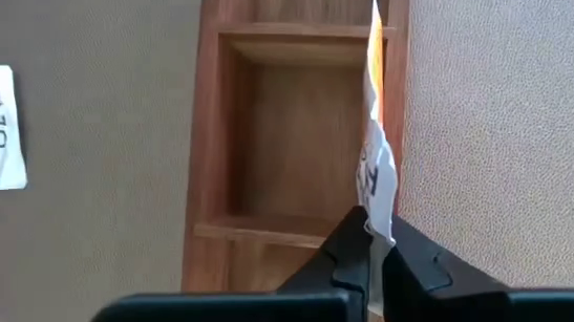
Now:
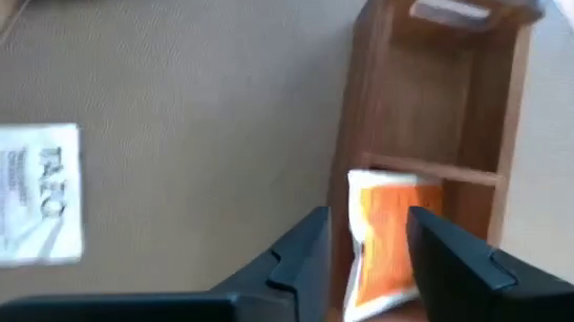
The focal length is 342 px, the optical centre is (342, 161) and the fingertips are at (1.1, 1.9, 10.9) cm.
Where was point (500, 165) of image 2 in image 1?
[390, 12]
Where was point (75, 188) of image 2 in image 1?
[15, 121]
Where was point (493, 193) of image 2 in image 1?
[385, 49]
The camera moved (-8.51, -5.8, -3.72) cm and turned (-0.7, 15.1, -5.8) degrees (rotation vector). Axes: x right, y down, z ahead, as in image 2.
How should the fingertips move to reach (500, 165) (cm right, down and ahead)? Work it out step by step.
In image 1: (390, 12)
Lens distortion: small
Corrected for the turn = (390, 12) rotated by (0.7, -15.1, 5.8) degrees = (315, 9)
Parallax in x = 315 - 500 = -185 px
Pixels from centre = 315 - 342 = -27 px
Depth = (focal length · move right - pixels from centre · move ahead) / parallax = (342 · (-8.51) - (-27) · (-3.72)) / (-185) = (-2910.42 - 100.44) / (-185) = -3010.86 / (-185) = 16.3 cm
Right of the camera = (x - centre x) · depth / focal length = (500 - 342) · 16.3 / 342 = 7.5 cm
Down from the camera = (y - centre y) · depth / focal length = (165 - 161) · 16.3 / 342 = 0.2 cm
Offset = (right, down, depth) - fingertips = (7.5, 0.2, 16.3) - (1.1, 1.9, 10.9) = (6.4, -1.7, 5.4) cm
Would the fingertips close on that exact spot? no
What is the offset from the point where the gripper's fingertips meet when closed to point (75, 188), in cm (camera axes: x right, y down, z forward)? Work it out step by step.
In image 1: (15, 121)
Lens distortion: small
Corrected for the turn = (15, 121) rotated by (0.7, -15.1, 5.8) degrees = (-215, 48)
Parallax in x = -215 - 75 = -290 px
Pixels from centre = -215 - 342 = -557 px
Depth = (focal length · move right - pixels from centre · move ahead) / parallax = (342 · (-8.51) - (-557) · (-3.72)) / (-290) = (-2910.42 - 2072.04) / (-290) = -4982.46 / (-290) = 17.2 cm
Right of the camera ≈ -13.7 cm
Down from the camera ≈ 1.3 cm
Offset = (right, down, depth) - fingertips = (-13.7, 1.3, 17.2) - (1.1, 1.9, 10.9) = (-14.8, -0.6, 6.3) cm
Would the fingertips close on that exact spot? no
